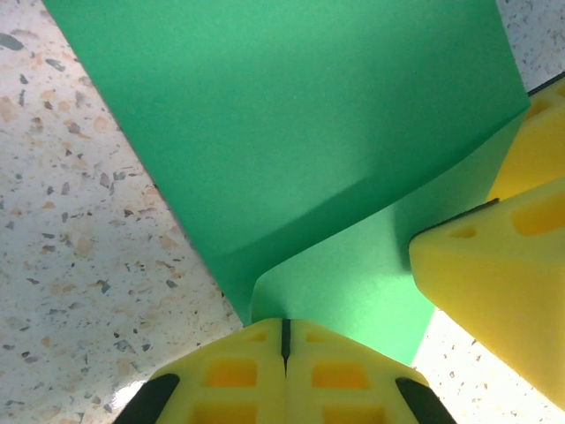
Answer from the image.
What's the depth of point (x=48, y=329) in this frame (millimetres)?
Approximately 87 millimetres
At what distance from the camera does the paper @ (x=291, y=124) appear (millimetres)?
Approximately 91 millimetres
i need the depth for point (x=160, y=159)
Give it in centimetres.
Approximately 9 centimetres
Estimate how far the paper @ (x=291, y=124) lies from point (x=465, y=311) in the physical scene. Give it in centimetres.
Approximately 6 centimetres
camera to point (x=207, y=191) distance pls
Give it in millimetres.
Approximately 92 millimetres
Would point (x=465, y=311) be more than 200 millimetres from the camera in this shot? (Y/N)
N
